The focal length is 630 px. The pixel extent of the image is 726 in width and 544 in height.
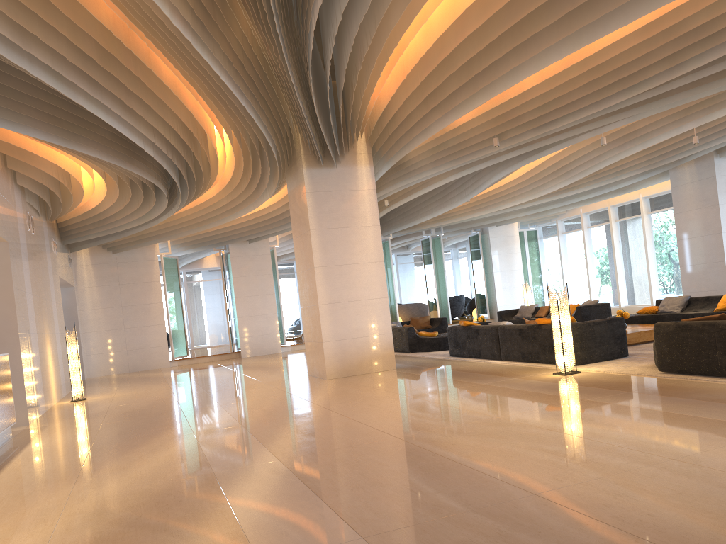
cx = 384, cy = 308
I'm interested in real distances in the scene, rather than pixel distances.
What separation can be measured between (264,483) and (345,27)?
4.57 metres

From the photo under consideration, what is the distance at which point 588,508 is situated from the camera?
3123 mm

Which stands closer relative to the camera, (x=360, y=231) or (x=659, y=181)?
(x=360, y=231)

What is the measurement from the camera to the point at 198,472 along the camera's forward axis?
4820mm

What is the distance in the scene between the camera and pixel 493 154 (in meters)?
10.8

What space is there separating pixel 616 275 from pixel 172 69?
16602 mm

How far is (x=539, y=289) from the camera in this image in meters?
23.9

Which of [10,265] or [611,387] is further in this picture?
[10,265]

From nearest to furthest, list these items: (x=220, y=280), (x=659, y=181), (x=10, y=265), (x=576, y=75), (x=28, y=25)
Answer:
1. (x=28, y=25)
2. (x=576, y=75)
3. (x=10, y=265)
4. (x=659, y=181)
5. (x=220, y=280)

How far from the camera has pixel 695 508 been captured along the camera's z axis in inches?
116

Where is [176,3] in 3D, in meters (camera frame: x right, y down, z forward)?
(-1.61, -2.35, 4.85)

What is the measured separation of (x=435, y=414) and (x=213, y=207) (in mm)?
10023

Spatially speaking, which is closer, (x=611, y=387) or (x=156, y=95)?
(x=611, y=387)

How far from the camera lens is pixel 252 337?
19492 mm

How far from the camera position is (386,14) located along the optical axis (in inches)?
252

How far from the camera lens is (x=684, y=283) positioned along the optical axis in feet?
48.6

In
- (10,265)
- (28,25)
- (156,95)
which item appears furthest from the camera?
(10,265)

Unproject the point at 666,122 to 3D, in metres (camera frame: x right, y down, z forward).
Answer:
(4.82, -3.18, 10.77)

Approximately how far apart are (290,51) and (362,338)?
17.9 feet

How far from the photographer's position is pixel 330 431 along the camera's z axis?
19.3 ft

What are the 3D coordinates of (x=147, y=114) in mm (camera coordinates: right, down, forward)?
(-2888, -2358, 7639)

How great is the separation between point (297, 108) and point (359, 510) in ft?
18.8

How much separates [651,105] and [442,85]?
3.26 metres
